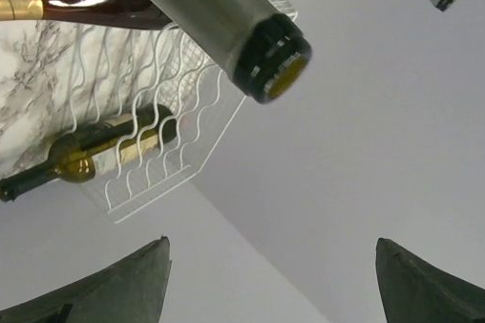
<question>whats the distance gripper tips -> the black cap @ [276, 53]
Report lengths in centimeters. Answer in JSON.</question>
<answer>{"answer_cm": 7.1}</answer>
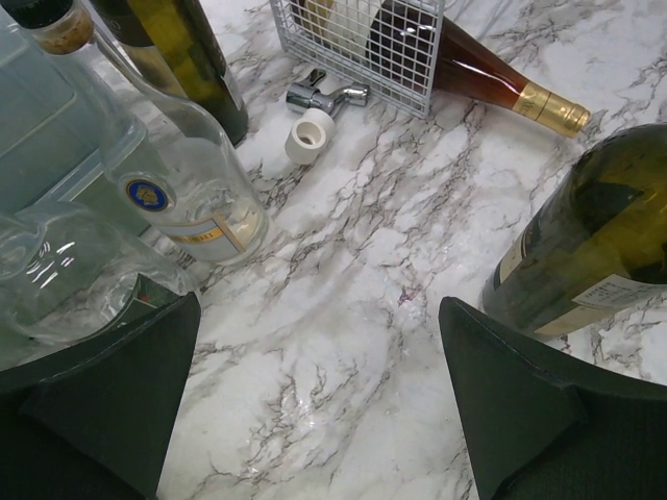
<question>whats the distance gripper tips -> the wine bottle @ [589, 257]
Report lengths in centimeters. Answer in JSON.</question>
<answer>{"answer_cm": 13.4}</answer>
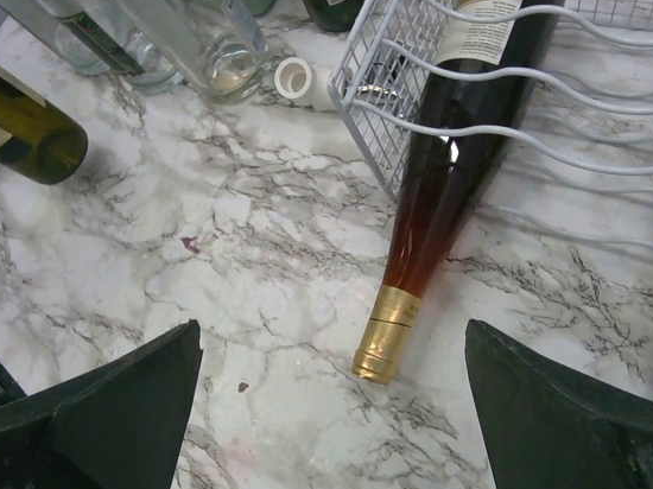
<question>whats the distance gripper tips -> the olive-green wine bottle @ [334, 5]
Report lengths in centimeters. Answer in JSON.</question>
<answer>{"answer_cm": 37.8}</answer>
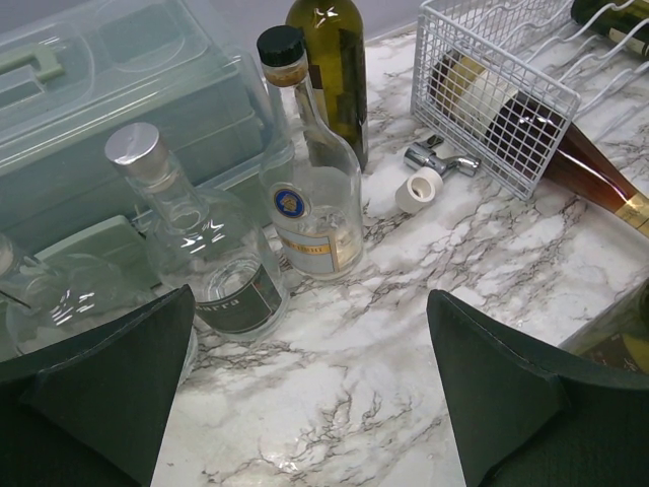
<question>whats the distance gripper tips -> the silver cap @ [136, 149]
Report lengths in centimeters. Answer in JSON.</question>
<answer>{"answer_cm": 14.8}</answer>
